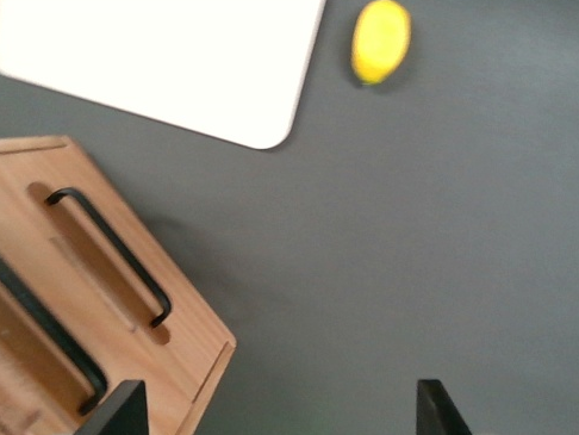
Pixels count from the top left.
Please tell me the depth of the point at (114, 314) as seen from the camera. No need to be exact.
roughly 45cm
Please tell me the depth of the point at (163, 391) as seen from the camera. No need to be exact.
roughly 44cm
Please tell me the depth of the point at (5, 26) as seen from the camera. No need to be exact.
roughly 57cm
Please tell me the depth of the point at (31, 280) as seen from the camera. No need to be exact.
roughly 39cm
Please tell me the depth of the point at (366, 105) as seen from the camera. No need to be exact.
roughly 53cm
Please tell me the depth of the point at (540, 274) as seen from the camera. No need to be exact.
roughly 55cm
